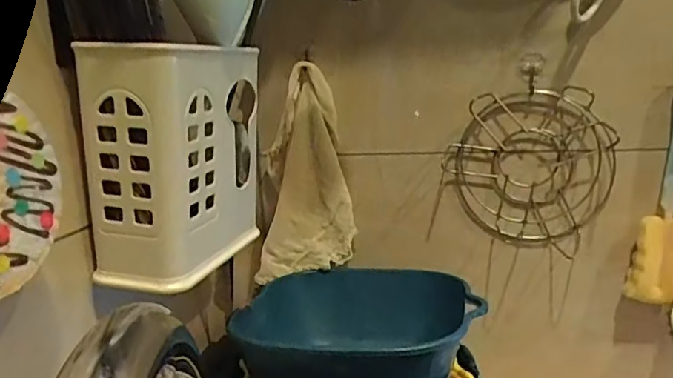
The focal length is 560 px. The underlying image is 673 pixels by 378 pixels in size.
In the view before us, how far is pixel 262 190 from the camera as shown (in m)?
0.653

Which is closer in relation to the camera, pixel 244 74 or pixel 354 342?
pixel 244 74

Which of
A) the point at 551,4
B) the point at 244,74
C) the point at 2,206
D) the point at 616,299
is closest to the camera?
the point at 2,206

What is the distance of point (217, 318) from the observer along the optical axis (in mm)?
536

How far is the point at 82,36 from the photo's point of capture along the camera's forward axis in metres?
0.344

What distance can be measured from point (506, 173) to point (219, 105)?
0.320 metres

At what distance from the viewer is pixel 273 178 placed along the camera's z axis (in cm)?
64.5

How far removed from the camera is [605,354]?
23.98 inches

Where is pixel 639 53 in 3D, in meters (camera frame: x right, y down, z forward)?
(0.313, -0.140, 0.578)

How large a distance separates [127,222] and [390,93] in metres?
0.386

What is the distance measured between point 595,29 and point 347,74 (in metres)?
0.276

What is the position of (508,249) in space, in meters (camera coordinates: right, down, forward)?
(0.184, 0.065, 0.601)

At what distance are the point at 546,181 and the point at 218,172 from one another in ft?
1.125

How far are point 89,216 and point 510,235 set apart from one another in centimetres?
41.6

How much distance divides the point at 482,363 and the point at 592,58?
1.144ft

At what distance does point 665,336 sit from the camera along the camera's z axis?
58.5 centimetres

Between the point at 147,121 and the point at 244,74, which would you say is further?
the point at 244,74

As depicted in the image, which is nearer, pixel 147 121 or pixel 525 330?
pixel 147 121

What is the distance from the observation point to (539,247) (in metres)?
0.597

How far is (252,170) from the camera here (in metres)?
0.465

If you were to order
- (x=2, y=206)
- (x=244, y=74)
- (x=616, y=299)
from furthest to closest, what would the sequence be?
(x=616, y=299)
(x=244, y=74)
(x=2, y=206)

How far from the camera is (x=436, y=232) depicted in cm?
61.8

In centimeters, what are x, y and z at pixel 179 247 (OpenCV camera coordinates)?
(-10.4, 3.9, 37.1)
